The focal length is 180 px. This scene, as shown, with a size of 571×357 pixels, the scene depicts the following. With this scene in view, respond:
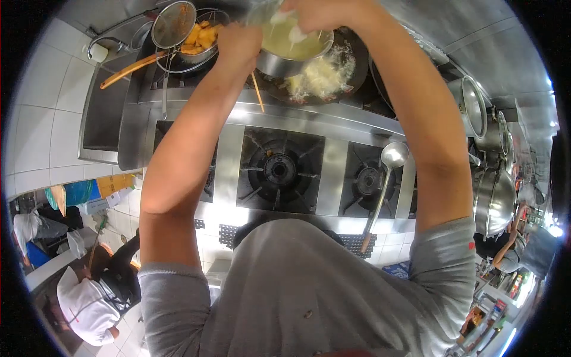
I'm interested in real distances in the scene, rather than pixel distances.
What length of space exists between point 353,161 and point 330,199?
7.04 inches

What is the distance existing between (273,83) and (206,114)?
318 millimetres

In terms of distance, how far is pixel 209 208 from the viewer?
142.7cm

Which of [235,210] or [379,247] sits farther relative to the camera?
[379,247]

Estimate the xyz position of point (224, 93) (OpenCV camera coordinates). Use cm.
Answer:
(-8.6, -11.6, 22.8)

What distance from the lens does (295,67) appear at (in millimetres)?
370

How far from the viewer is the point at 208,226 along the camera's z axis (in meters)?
1.473

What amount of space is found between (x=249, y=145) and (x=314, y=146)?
0.243m

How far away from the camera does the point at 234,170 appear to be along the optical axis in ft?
2.186

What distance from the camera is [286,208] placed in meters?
0.686

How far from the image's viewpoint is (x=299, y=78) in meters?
0.475

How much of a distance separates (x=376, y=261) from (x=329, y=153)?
166.6 centimetres

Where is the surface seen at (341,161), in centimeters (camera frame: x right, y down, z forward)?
(21.8, -5.7, 69.3)

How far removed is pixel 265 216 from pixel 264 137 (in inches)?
11.91

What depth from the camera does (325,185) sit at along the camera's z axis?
69.8cm

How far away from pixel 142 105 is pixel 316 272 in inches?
33.44

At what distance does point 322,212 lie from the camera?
2.303ft

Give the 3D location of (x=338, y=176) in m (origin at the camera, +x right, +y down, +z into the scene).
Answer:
(0.205, 0.002, 0.699)

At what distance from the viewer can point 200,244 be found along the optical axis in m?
1.494
